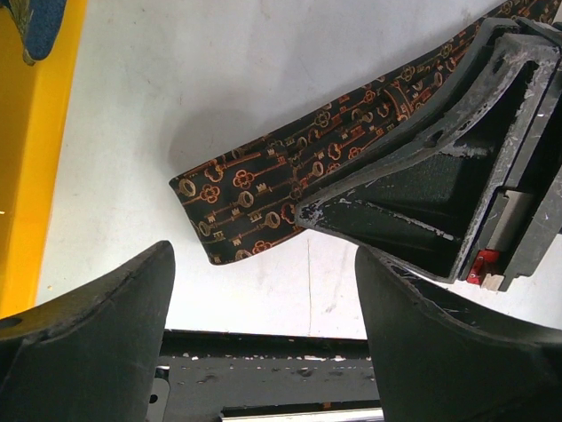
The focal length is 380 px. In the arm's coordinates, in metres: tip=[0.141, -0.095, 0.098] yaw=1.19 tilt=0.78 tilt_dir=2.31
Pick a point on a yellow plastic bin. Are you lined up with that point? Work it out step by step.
Yellow plastic bin: at (2, 97)
Where the gripper would land, going straight down: (219, 223)
Gap right in the picture ≈ -0.097 m
Gap up in the picture ≈ 0.064 m
Picture right, in the arm's axes = (cos(yaw), sin(yaw)) = (cos(1.19), sin(1.19)) = (0.372, 0.928)
Picture up, in the arm's axes = (-sin(yaw), cos(yaw)) = (-0.928, 0.372)
Move = gap right · picture right + gap up · picture up = -0.097 · (0.372, 0.928) + 0.064 · (-0.928, 0.372) = (-0.095, -0.066) m
Goal = tip + move = (0.141, -0.095) + (-0.095, -0.066) = (0.046, -0.161) m
Length of the move = √((-0.095)² + (-0.066)²) = 0.116 m
Lined up (within 0.02 m)? 0.116 ≥ 0.02, so no
